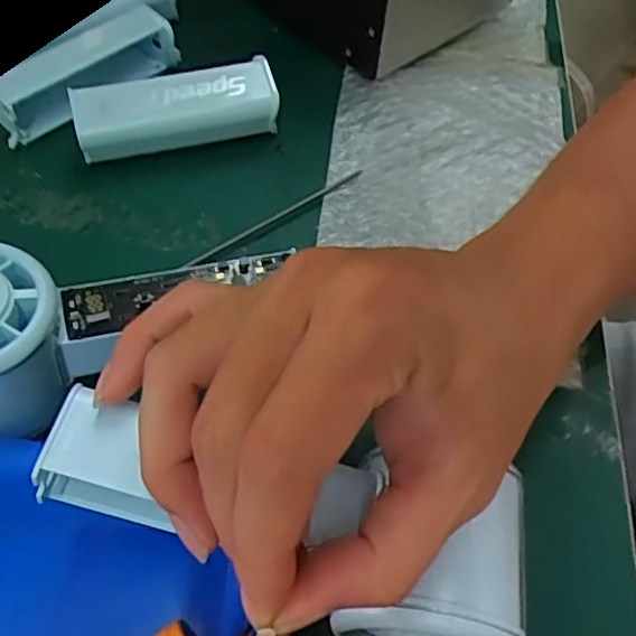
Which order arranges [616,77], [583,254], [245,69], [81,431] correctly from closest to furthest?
[81,431], [583,254], [245,69], [616,77]

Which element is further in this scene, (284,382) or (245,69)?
(245,69)

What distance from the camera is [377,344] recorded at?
14.5cm

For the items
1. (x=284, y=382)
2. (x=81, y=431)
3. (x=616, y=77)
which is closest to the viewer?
(x=284, y=382)

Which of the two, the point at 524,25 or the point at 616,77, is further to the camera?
the point at 616,77

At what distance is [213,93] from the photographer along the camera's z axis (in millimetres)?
340

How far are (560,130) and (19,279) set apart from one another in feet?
0.94

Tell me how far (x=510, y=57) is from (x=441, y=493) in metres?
0.33

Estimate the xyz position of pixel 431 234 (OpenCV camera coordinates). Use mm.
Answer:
(55, -41, 325)

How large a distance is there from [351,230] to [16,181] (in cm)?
17.0

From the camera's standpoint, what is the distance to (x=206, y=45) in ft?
1.52

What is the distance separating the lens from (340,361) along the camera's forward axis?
0.14m

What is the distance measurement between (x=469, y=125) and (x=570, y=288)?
0.18m

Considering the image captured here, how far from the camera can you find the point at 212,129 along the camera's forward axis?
34.7cm

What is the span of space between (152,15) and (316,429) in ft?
1.03

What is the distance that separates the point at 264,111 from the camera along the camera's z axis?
34.6 cm

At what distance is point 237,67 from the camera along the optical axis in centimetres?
34.7

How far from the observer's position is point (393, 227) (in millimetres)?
321

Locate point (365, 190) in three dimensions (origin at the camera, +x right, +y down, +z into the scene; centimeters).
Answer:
(2.4, -6.4, 33.7)

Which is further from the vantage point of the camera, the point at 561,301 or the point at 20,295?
the point at 20,295

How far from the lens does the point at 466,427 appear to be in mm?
162

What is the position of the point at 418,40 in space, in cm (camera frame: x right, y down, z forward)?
(5.8, -16.0, 38.6)

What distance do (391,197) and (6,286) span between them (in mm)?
185
